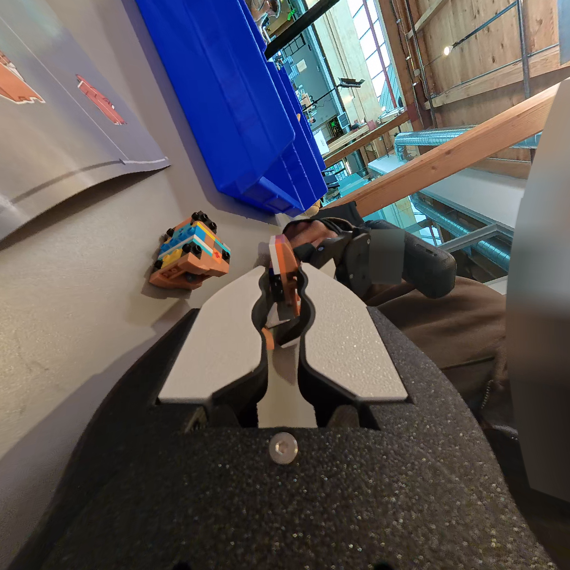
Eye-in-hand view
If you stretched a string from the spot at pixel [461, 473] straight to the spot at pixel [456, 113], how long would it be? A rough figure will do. 602 centimeters
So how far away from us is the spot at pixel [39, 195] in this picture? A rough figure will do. 8 centimeters
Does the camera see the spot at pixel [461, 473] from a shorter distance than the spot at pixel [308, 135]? Yes
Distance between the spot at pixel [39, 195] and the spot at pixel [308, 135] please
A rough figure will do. 84 centimeters
